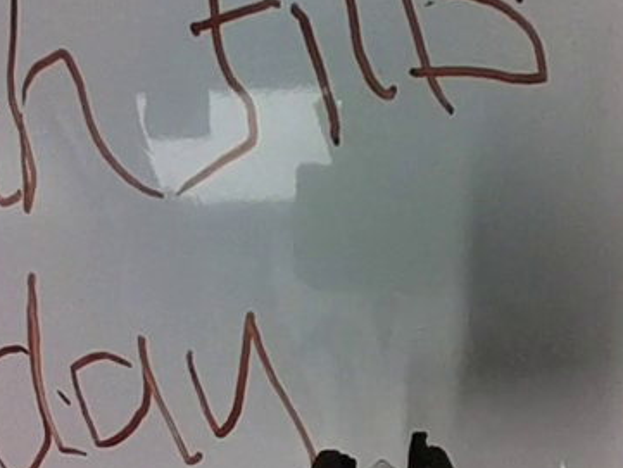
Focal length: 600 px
The camera is separated from point (164,385) by seven inches.
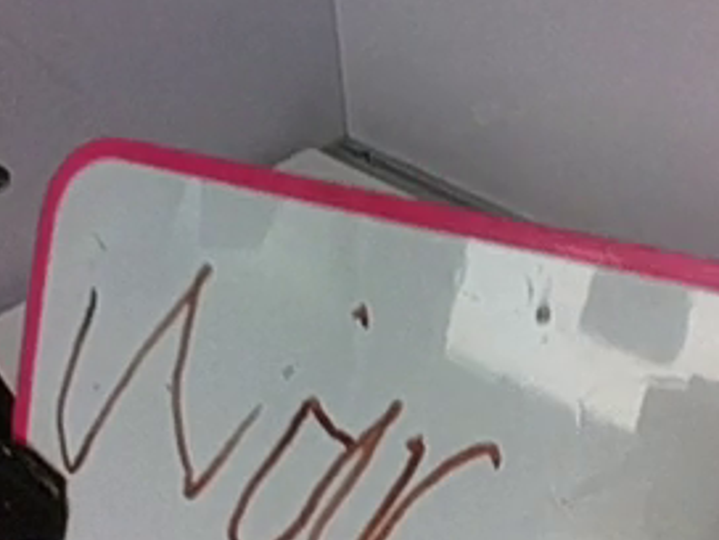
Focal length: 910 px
The camera is separated from point (11,403) by eleven inches.
